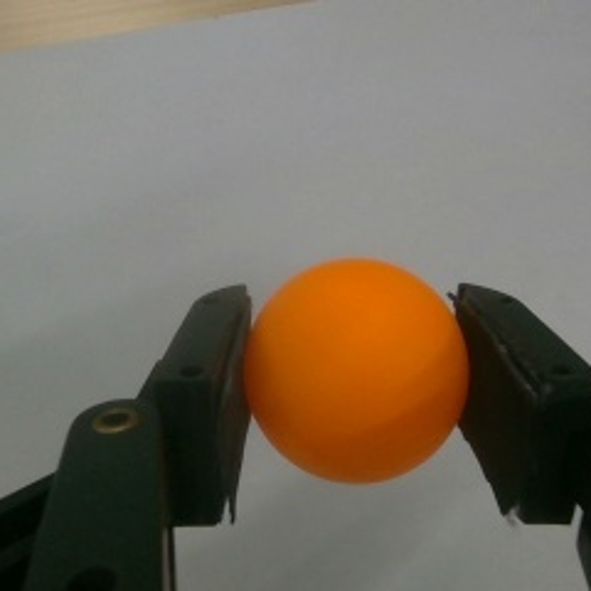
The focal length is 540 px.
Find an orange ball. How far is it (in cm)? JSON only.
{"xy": [355, 350], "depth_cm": 7.3}
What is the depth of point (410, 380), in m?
0.076
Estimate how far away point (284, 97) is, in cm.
28.2
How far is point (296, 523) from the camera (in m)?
0.170
